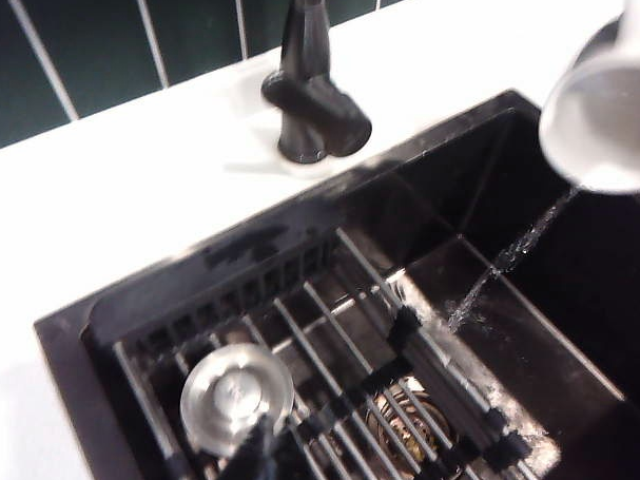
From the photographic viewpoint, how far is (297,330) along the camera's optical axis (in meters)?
0.419

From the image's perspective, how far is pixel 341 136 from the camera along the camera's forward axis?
352 mm

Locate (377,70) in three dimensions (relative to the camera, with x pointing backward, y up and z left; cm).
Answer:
(-53.4, 18.9, -6.5)

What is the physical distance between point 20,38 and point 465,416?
40.4 cm

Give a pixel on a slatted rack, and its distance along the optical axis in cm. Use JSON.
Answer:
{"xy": [398, 368], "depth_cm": 40.2}

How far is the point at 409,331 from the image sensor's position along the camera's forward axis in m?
0.368

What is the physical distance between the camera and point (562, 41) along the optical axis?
0.571 m

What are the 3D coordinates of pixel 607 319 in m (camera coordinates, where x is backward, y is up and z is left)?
(-0.507, -0.084, -0.304)

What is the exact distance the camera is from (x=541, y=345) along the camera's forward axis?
22.09 inches

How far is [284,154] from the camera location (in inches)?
17.50

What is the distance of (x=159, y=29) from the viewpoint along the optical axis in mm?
369

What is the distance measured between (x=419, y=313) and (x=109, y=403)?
372 mm

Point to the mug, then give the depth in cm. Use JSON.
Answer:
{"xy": [603, 126], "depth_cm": 32.6}

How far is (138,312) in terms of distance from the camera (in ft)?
1.137

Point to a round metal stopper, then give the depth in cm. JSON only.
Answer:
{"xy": [236, 392], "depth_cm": 36.9}

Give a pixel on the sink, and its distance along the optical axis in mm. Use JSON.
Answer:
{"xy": [566, 388], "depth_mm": 532}

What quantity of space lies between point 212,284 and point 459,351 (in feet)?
1.065

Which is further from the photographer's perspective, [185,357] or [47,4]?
[185,357]

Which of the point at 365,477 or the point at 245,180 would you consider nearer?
the point at 365,477

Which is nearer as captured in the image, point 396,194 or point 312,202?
point 312,202

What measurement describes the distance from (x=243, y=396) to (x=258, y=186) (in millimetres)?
178
